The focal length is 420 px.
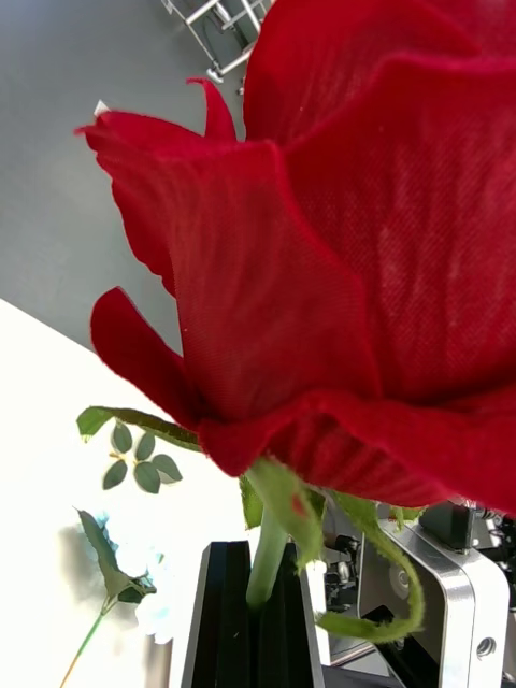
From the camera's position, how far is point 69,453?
50.8 centimetres

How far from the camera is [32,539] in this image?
0.438 m

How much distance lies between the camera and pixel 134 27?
2.668m

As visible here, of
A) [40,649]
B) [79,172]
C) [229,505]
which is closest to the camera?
[40,649]

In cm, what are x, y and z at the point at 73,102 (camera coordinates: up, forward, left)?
(110.7, 190.8, 83.2)

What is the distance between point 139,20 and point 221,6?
1165 mm

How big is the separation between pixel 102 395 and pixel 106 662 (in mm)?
312

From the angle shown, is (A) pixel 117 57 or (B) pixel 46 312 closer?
(B) pixel 46 312

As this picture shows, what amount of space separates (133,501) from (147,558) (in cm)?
12.7

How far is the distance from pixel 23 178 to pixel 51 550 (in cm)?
150.8

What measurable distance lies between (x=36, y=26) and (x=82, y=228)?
0.967 metres

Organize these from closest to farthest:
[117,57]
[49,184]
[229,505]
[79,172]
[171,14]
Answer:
[229,505]
[49,184]
[79,172]
[117,57]
[171,14]

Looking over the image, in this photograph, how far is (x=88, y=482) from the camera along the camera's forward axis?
0.519 meters

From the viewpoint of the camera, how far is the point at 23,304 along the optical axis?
1.388 m

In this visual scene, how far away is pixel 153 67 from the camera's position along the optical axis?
8.921 ft

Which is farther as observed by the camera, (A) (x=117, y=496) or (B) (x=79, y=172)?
(B) (x=79, y=172)

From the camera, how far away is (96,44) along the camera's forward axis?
221.8 cm

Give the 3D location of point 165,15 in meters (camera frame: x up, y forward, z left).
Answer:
(2.498, 3.162, 0.688)

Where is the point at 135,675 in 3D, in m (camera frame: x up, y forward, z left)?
(-0.390, 0.490, 0.141)

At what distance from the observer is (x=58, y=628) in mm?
432

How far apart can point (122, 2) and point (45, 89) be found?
4.477 ft

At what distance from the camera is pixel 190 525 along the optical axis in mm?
651

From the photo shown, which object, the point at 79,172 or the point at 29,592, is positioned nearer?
the point at 29,592
